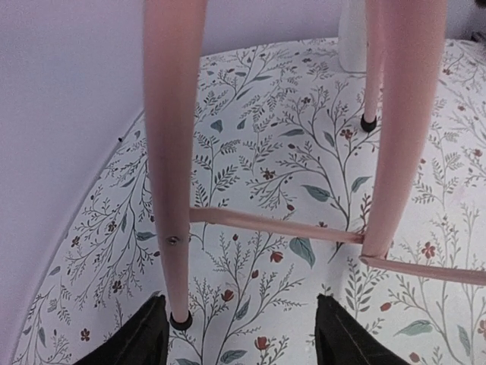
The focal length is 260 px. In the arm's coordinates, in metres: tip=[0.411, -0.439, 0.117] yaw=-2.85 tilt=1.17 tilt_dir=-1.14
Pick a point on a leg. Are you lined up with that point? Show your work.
Leg: pixel (402, 144)
Where the gripper would land, going straight down: (288, 335)
Gap right in the picture ≈ 0.075 m
Gap up in the picture ≈ 0.044 m
Picture right, in the arm's axes = (cos(yaw), sin(yaw)) = (cos(-2.85), sin(-2.85)) = (-0.958, -0.287)
Picture up, in the arm's axes = (-sin(yaw), cos(yaw)) = (0.287, -0.958)
Move = gap right × picture right + gap up × picture up = 0.075 × (-0.958, -0.287) + 0.044 × (0.287, -0.958) = (-0.059, -0.064) m
Goal = tip + move = (0.411, -0.439) + (-0.059, -0.064) = (0.352, -0.503) m
Length of the move = √((-0.059)² + (-0.064)²) = 0.087 m
Lined up (within 0.02 m)? 0.087 ≥ 0.02, so no
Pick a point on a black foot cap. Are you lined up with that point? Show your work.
Black foot cap: pixel (368, 127)
Where the gripper would land, going straight down: (288, 335)
Gap right in the picture ≈ 0.121 m
Gap up in the picture ≈ 0.204 m
Picture right, in the arm's axes = (cos(yaw), sin(yaw)) = (cos(-2.85), sin(-2.85)) = (-0.958, -0.287)
Picture up, in the arm's axes = (-sin(yaw), cos(yaw)) = (0.287, -0.958)
Move = gap right × picture right + gap up × picture up = 0.121 × (-0.958, -0.287) + 0.204 × (0.287, -0.958) = (-0.057, -0.230) m
Goal = tip + move = (0.411, -0.439) + (-0.057, -0.230) = (0.354, -0.669) m
Length of the move = √((-0.057)² + (-0.230)²) = 0.237 m
Lined up (within 0.02 m)? 0.237 ≥ 0.02, so no
